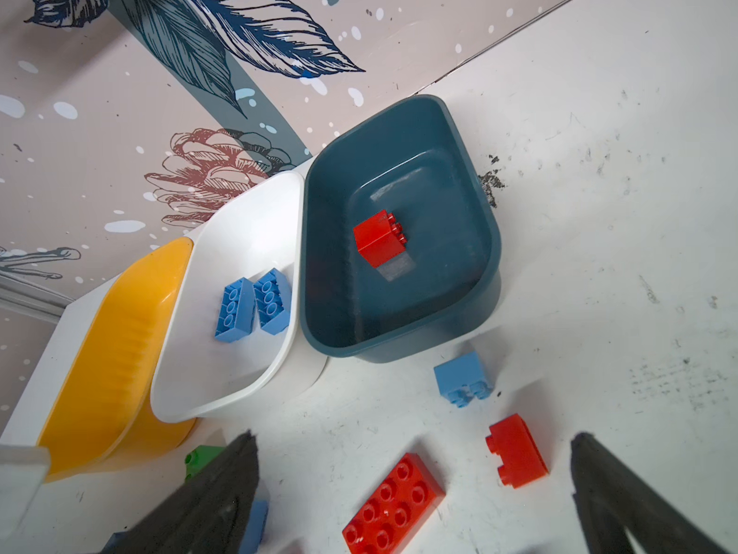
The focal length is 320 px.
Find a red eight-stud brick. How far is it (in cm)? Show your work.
Position in the image: (393, 508)
Opposite edges: (372, 494), (417, 531)
Size in the image = sqrt((417 - 372)^2 + (531 - 494)^2) = 58 px
Actual size ≈ 3.6 cm
Distance = focal length * actual size / size in the image = 320 * 3.6 / 58 = 19.9 cm
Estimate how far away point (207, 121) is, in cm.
47.3
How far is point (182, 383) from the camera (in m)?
0.305
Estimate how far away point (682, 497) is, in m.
0.165
